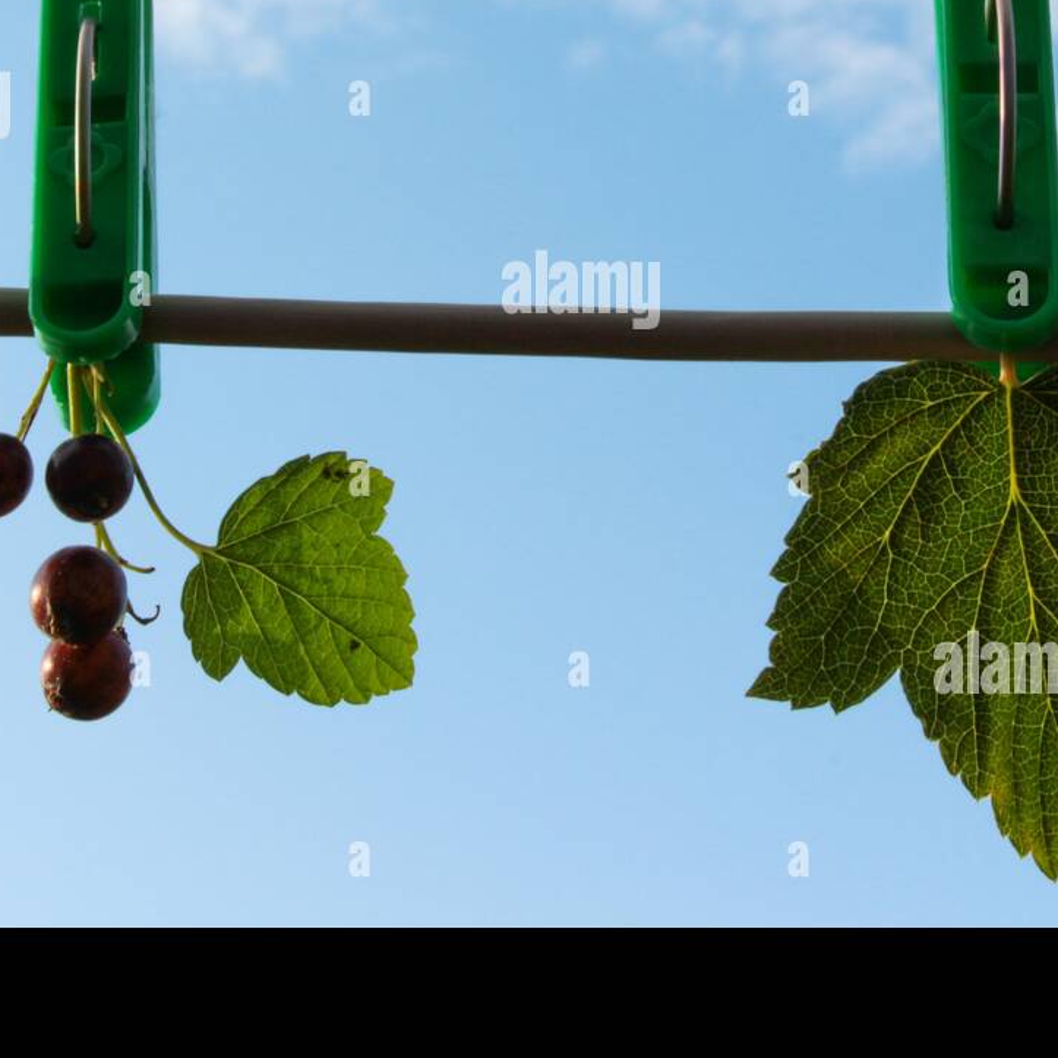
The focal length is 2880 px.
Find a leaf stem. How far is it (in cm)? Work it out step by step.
Pixel: (138, 470)
Edges: (92, 366), (205, 556)
Size in the image = √((205 − 92)² + (556 − 366)²) = 221 px
Physical size ≈ 2.9 cm
Distance from the camera = focal length × physical size ÷ size in the image = 2880 × 2.9 ÷ 221 = 37.8 cm
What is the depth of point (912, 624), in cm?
39.9
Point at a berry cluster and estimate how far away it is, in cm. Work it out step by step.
Pixel: (69, 571)
Edges: (35, 400), (107, 711)
Size in the image = √((107 − 35)² + (711 − 400)²) = 319 px
Physical size ≈ 4.2 cm
Distance from the camera = focal length × physical size ÷ size in the image = 2880 × 4.2 ÷ 319 = 37.9 cm
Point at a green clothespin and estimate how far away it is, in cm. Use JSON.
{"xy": [97, 147], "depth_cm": 37.5}
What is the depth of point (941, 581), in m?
0.400
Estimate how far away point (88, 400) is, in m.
0.384
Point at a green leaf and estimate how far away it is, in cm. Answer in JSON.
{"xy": [1039, 588], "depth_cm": 39.9}
